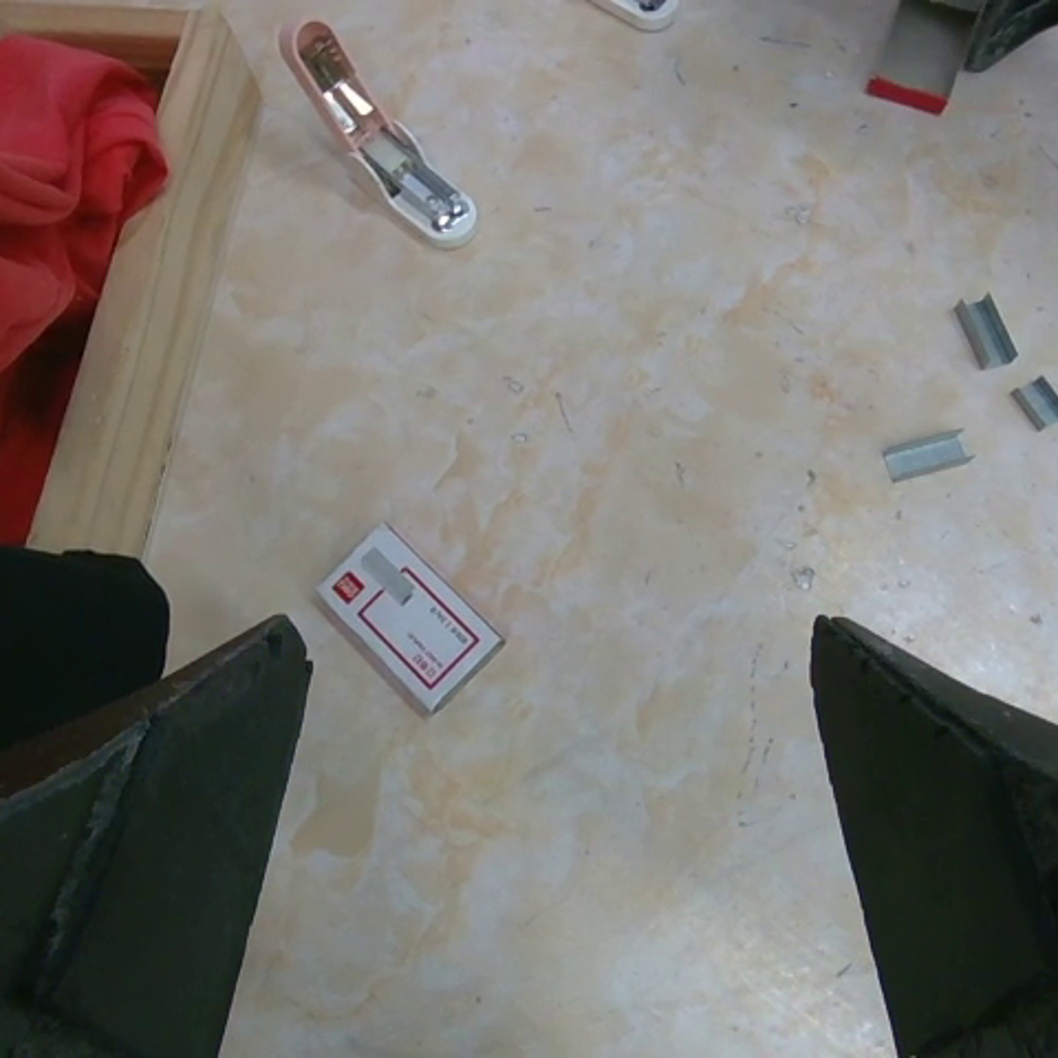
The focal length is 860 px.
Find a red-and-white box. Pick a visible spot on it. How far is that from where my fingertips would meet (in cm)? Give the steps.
Where the fingertips would meet: pixel (558, 641), depth ≈ 14.9 cm
Red-and-white box: pixel (389, 600), depth ≈ 33.5 cm
Forward = object depth - fingertip depth = 33.5 - 14.9 = 18.6 cm
Right of the fingertips ≈ -6.5 cm
Down from the fingertips ≈ 0.8 cm
Straight-line distance = √(forward² + right² + down²) = √(18.6² + (-6.5)² + 0.8²) = 19.7 cm
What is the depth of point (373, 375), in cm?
37.9
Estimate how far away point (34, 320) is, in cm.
25.8
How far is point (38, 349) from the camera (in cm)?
35.5
